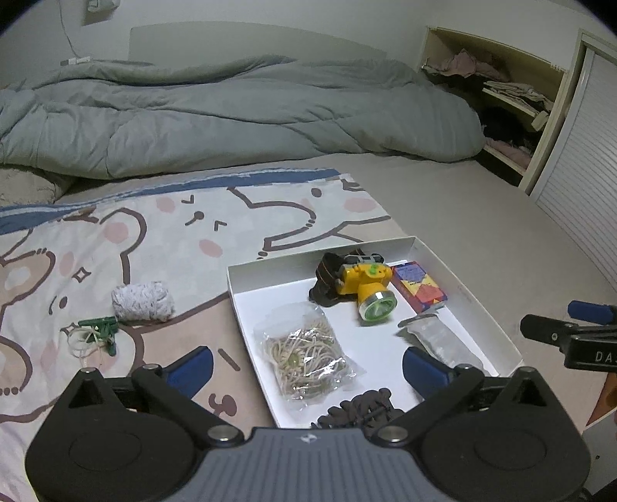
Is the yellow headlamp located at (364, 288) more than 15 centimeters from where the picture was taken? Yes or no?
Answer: yes
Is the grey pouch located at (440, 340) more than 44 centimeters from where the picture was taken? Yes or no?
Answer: no
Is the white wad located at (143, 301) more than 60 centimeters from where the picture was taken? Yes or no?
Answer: no
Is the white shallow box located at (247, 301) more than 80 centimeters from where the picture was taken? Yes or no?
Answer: no
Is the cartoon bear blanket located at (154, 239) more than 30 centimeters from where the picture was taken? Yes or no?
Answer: yes
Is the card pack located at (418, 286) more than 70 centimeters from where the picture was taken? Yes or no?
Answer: no
